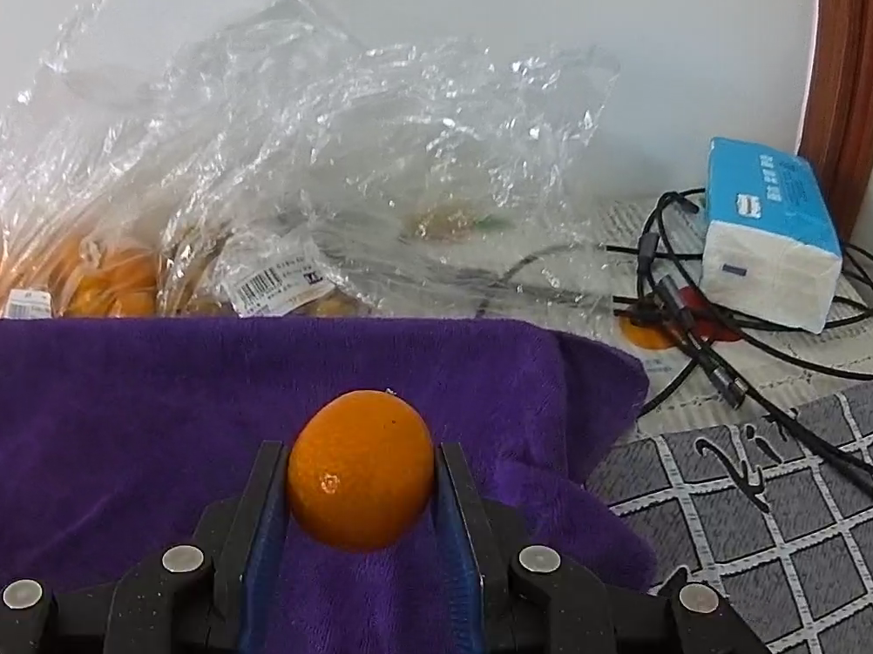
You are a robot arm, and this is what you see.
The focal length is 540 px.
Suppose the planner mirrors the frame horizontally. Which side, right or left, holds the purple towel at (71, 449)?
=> right
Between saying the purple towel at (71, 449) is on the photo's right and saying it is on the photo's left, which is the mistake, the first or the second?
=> the first
